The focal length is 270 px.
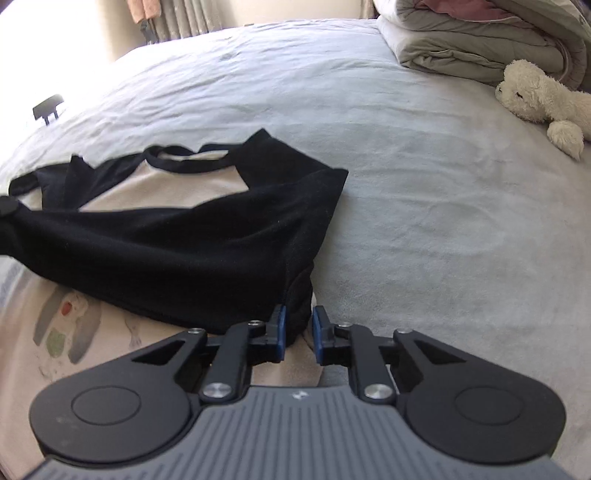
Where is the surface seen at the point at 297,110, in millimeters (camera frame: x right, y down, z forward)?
(-1, -189, 354)

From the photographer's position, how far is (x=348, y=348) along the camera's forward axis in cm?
8.7

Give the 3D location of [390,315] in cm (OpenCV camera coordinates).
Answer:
(6.2, 4.7, 17.3)

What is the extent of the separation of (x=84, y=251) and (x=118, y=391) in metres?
0.209

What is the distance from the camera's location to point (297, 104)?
1.201 feet

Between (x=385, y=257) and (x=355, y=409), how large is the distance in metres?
0.163

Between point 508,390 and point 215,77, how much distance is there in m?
0.661

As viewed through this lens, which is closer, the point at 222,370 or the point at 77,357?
the point at 222,370

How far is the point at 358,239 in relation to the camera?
0.705 feet

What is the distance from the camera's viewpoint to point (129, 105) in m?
0.515

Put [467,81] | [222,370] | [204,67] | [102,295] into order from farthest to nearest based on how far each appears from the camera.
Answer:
[204,67] → [467,81] → [102,295] → [222,370]

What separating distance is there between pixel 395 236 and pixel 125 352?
22.9 centimetres

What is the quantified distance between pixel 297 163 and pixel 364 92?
0.223 meters

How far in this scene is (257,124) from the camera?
0.342 meters

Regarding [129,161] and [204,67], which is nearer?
[129,161]

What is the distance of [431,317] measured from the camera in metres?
0.168

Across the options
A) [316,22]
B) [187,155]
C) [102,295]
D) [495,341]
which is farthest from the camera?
[316,22]

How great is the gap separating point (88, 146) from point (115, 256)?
1.368 ft

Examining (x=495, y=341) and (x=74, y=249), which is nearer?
(x=495, y=341)

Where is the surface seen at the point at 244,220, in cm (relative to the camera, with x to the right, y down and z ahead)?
(-3.9, -1.8, 19.7)

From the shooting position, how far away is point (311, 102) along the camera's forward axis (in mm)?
367

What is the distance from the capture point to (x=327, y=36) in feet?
2.290

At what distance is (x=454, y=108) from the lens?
33.4 centimetres
